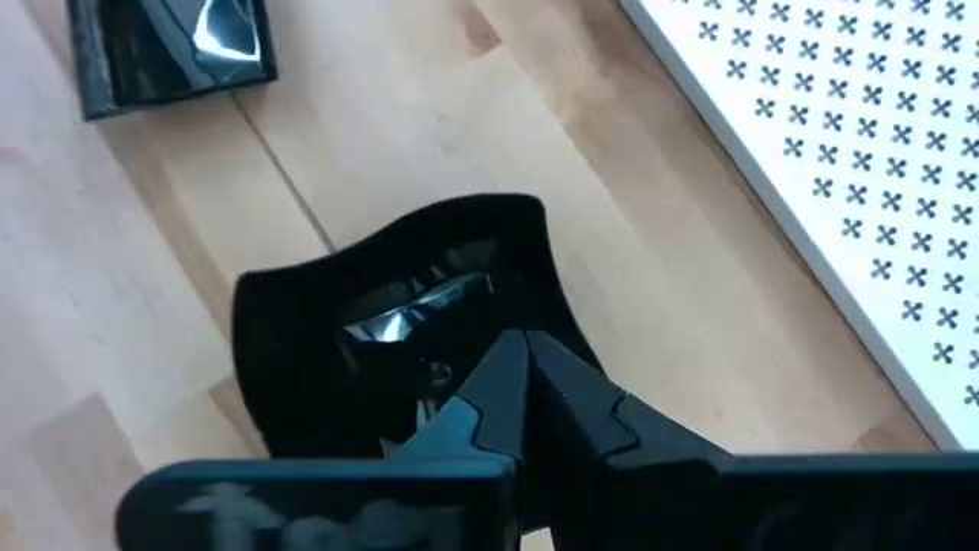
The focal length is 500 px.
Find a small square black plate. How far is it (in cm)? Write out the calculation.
Location: (164, 51)
Edge pixels: (76, 60), (268, 30)
Apparent size = sqrt((268 - 76)^2 + (60 - 30)^2) = 194 px
Real size: about 6.0 cm
Distance from the camera = focal length * real size / apparent size = 500 * 6.0 / 194 = 15.5 cm
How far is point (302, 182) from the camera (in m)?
0.165
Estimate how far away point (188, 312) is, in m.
0.163
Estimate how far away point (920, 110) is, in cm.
16.1
